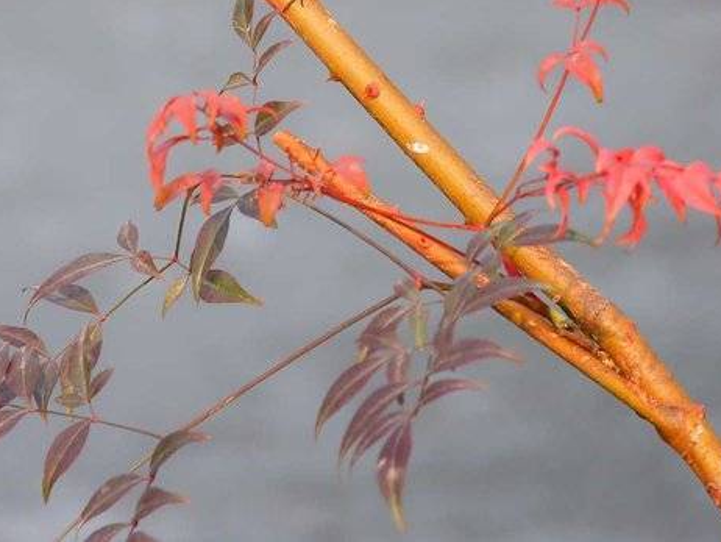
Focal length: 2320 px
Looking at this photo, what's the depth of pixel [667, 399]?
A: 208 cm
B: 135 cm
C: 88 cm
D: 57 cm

C

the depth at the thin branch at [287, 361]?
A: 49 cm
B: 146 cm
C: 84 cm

C

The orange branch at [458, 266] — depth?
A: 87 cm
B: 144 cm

A

